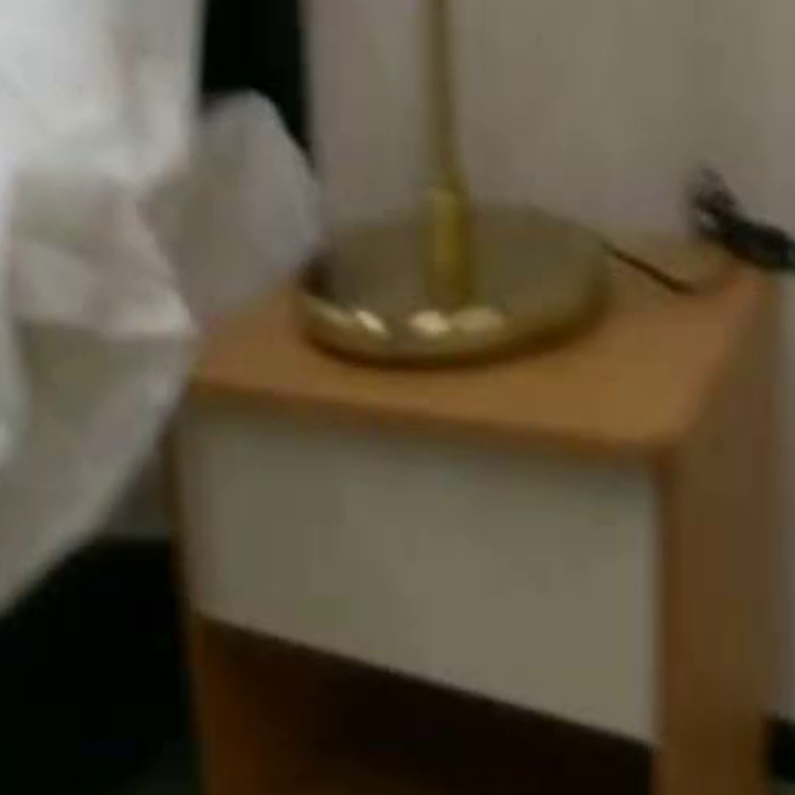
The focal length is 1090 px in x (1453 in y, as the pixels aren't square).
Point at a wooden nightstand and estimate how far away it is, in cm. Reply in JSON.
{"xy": [486, 613], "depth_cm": 71.7}
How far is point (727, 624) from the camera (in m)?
0.77
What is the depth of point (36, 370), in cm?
68.0
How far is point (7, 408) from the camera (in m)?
0.65
